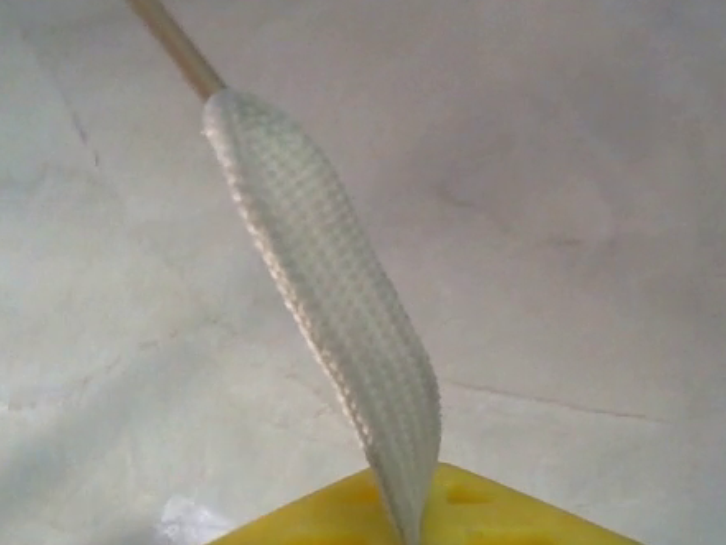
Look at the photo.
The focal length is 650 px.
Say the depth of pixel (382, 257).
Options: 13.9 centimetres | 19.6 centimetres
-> 19.6 centimetres
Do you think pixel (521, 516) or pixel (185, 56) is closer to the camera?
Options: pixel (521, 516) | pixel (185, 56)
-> pixel (521, 516)
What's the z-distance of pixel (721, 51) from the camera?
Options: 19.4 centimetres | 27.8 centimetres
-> 19.4 centimetres
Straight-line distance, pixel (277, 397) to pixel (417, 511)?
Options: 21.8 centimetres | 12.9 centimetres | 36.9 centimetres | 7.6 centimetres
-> 12.9 centimetres
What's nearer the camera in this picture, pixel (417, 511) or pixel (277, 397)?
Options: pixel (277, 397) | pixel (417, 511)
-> pixel (417, 511)
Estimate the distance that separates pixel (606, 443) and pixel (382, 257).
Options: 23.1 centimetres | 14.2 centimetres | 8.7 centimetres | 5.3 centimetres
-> 8.7 centimetres
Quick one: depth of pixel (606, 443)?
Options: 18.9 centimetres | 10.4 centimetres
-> 18.9 centimetres
